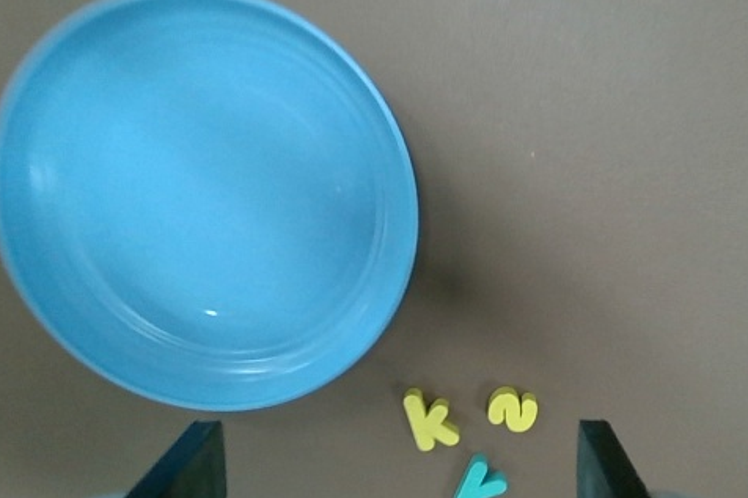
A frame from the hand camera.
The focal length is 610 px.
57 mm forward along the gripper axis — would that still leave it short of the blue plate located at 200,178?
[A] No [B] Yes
[B]
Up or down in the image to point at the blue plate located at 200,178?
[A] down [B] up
[B]
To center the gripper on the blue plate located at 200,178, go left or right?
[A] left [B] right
[A]
